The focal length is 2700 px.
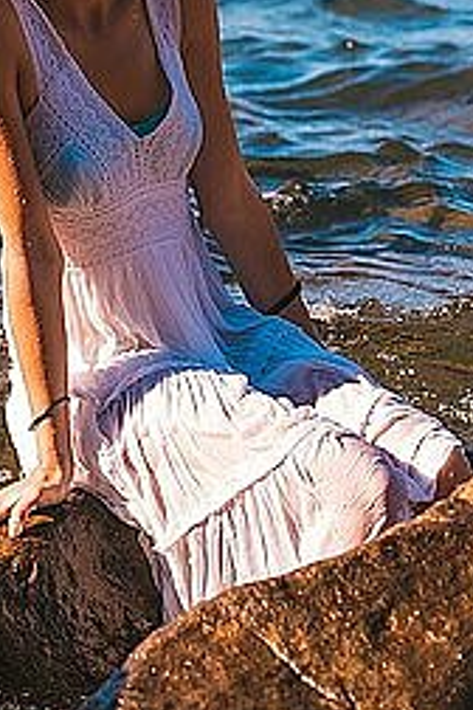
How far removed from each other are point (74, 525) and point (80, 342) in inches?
14.2

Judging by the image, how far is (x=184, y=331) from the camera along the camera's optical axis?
4638 mm

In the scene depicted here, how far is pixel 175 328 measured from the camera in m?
4.64

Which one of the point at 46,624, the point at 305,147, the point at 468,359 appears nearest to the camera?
the point at 46,624

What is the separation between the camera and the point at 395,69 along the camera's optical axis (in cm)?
962

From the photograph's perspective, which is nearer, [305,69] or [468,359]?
[468,359]

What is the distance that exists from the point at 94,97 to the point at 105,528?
74 cm

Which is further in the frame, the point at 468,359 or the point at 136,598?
the point at 468,359

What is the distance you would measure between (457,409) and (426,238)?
155cm

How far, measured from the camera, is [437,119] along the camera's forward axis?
8940 mm

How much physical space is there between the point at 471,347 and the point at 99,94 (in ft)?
6.85

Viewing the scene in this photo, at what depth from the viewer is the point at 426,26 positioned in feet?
34.2

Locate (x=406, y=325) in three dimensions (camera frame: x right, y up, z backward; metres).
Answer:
(0.42, 0.07, -6.72)

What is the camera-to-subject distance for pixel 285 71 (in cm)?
970

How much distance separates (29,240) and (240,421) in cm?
46

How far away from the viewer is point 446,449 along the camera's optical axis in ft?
14.4

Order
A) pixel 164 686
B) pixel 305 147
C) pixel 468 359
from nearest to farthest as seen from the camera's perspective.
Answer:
1. pixel 164 686
2. pixel 468 359
3. pixel 305 147

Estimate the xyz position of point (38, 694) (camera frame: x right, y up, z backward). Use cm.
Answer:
(-32, -54, -437)

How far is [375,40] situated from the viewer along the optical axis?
1018cm

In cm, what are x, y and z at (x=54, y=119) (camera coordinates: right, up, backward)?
(-31, 40, -458)

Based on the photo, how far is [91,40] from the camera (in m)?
4.70

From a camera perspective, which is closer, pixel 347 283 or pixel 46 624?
pixel 46 624

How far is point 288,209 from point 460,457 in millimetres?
3540
